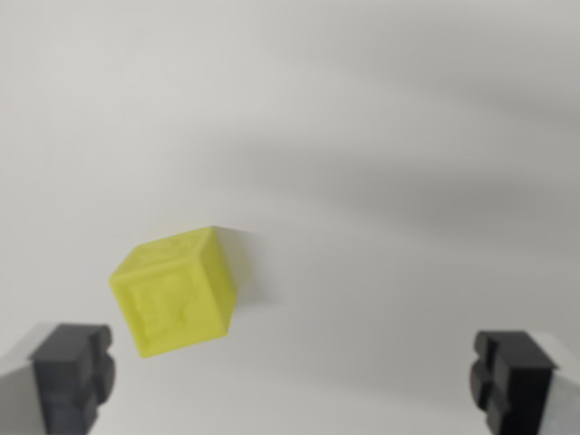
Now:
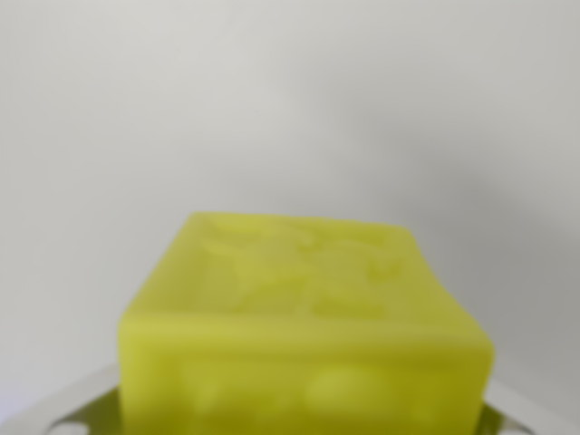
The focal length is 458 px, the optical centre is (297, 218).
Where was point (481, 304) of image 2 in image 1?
[451, 345]
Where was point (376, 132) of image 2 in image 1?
[255, 209]
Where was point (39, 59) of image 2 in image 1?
out of view
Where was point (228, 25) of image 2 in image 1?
[47, 160]
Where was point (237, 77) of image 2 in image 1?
[81, 208]
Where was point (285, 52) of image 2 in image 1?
[119, 163]
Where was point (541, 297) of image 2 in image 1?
[516, 316]
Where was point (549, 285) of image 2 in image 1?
[519, 300]
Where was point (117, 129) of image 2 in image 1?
out of view
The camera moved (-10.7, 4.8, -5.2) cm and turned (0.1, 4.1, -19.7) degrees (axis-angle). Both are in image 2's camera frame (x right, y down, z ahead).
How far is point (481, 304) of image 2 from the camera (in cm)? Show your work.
Same point in image 1: (451, 345)
Lens distortion: small
With the camera's turn undone = (451, 345) rotated by (-0.1, -4.1, 19.7) degrees = (365, 382)
Parallax in x = 365 - 481 = -116 px
Pixels from centre = 365 - 297 = 68 px
Depth = (focal length * move right - pixels from centre * move ahead) / parallax = (458 * (-10.7) - 68 * (-5.2)) / (-116) = (-4900.6 - (-353.6)) / (-116) = -4547 / (-116) = 39.2 cm
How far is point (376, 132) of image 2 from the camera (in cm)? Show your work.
Same point in image 1: (255, 209)
Lens distortion: small
With the camera's turn undone = (255, 209) rotated by (-0.1, -4.1, 19.7) degrees = (228, 190)
Parallax in x = 228 - 376 = -148 px
Pixels from centre = 228 - 297 = -69 px
Depth = (focal length * move right - pixels from centre * move ahead) / parallax = (458 * (-10.7) - (-69) * (-5.2)) / (-148) = (-4900.6 - 358.8) / (-148) = -5259.4 / (-148) = 35.5 cm
